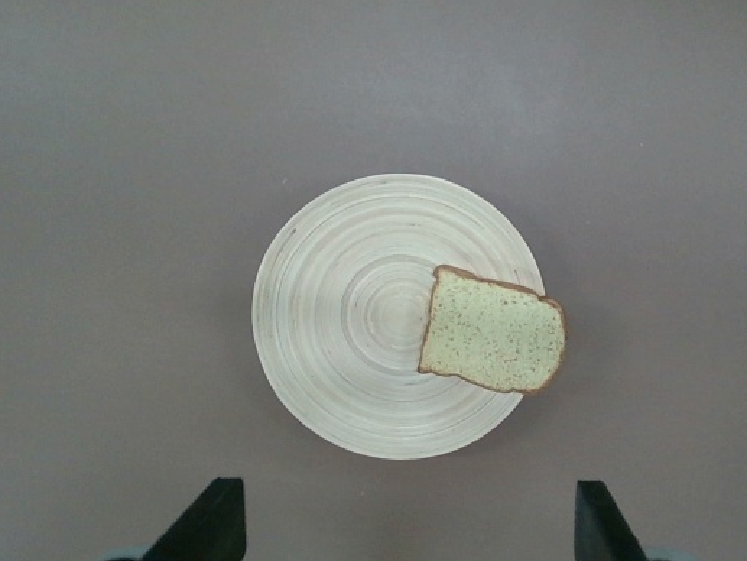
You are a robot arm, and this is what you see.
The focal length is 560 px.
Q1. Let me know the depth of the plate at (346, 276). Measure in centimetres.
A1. 58.6 centimetres.

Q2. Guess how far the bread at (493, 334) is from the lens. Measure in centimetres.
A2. 56.3 centimetres.

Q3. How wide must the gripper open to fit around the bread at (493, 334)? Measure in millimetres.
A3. 138 millimetres.

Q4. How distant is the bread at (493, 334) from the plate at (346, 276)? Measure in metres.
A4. 0.165 metres.

